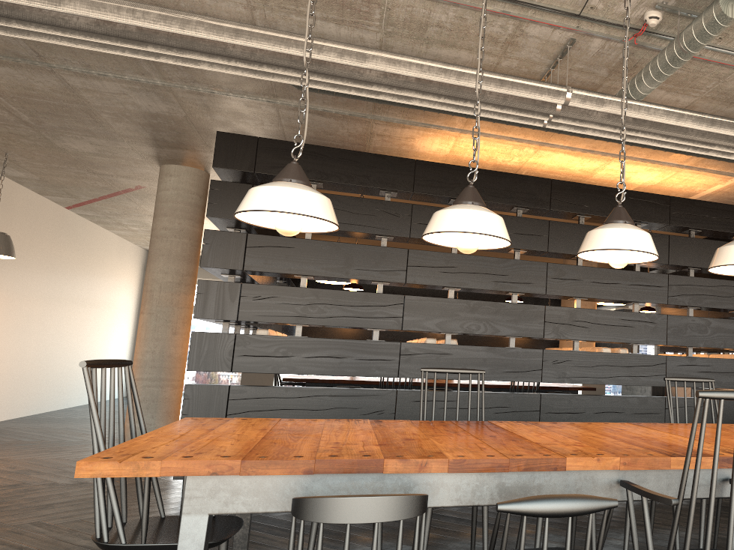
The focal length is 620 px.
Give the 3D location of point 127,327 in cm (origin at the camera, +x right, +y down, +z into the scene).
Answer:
(-461, 107, 1480)

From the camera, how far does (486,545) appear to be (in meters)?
2.95

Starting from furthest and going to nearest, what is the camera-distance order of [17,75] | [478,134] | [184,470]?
[17,75]
[478,134]
[184,470]

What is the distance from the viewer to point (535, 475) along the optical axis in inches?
75.3

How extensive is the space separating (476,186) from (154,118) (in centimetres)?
297

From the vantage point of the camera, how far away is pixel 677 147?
4211mm

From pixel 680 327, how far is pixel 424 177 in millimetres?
2732

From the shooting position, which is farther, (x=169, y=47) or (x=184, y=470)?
(x=169, y=47)

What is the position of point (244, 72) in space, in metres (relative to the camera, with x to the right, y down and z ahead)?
(-0.69, -1.21, 4.15)

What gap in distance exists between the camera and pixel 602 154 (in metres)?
5.63

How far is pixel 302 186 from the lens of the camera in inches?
95.6

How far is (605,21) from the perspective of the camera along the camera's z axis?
135 inches

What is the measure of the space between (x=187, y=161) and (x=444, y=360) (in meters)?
4.07

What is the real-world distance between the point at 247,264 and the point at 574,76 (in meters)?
2.85

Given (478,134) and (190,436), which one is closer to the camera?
(190,436)

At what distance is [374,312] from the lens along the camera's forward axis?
526 cm

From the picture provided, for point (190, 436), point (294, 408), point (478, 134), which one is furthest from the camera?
point (294, 408)

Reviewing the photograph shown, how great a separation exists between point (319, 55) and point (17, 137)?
5.03 metres

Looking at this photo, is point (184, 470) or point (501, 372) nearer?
point (184, 470)

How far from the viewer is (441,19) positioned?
380 cm

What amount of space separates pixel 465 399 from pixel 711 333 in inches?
96.2

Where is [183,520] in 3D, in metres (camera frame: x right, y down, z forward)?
(-0.46, 0.65, 1.88)

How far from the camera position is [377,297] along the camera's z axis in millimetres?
5273
